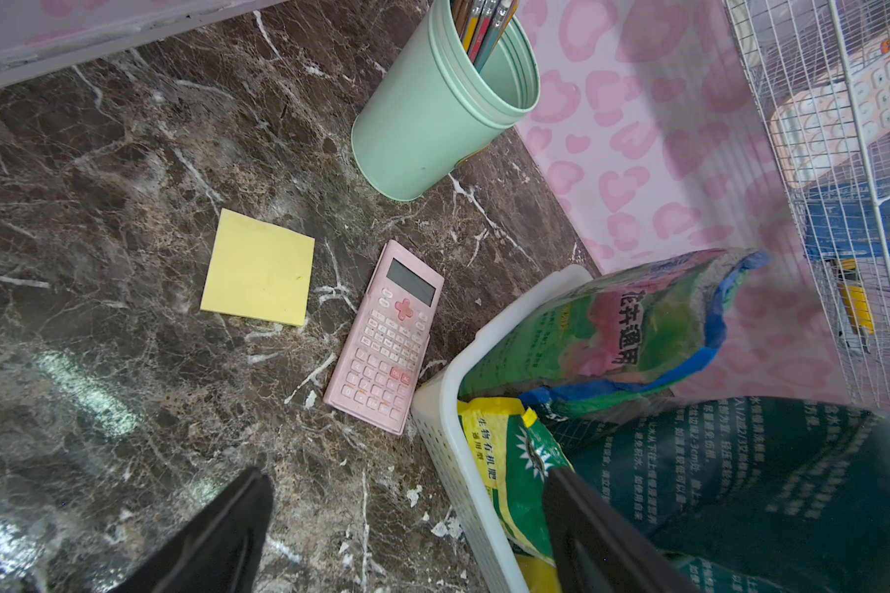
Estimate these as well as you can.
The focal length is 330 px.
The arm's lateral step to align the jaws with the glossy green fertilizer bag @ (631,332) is 136 mm to the right.
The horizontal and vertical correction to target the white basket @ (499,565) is 63 mm to the right and 170 mm down.
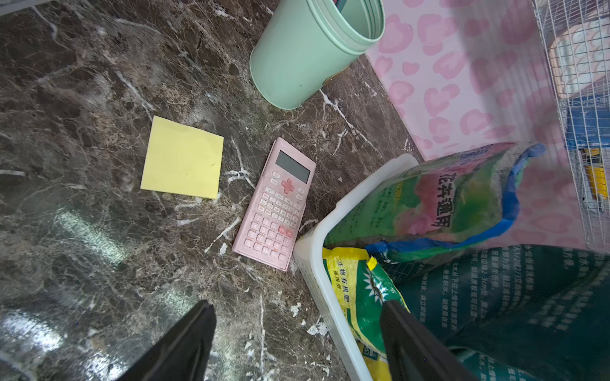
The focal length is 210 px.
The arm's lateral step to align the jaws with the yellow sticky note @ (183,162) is 130 mm to the left.
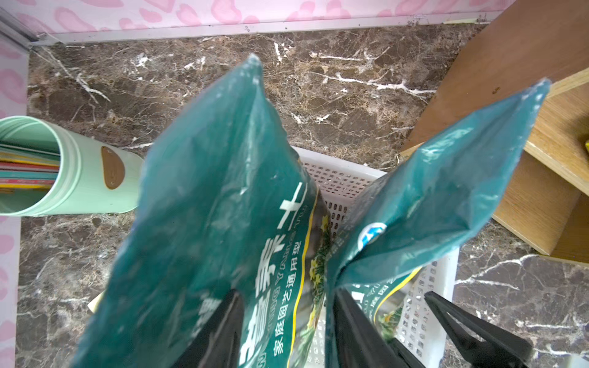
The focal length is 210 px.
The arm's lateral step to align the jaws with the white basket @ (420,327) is 185 mm to the right.
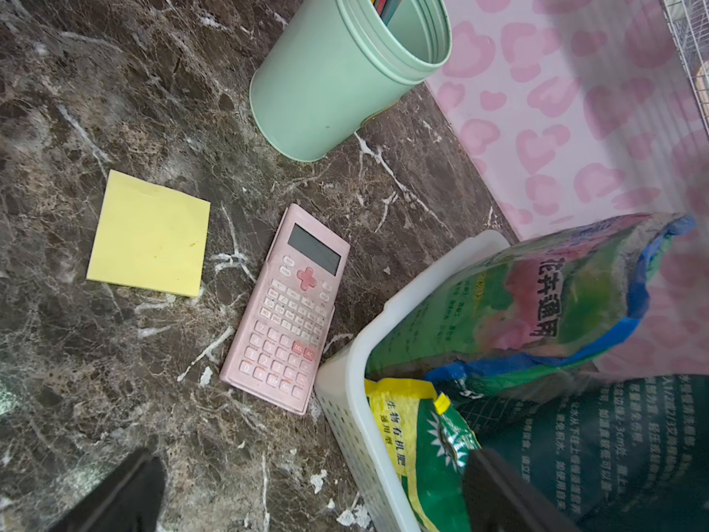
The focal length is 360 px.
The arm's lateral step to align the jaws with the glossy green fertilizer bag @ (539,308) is 131 mm to the right.
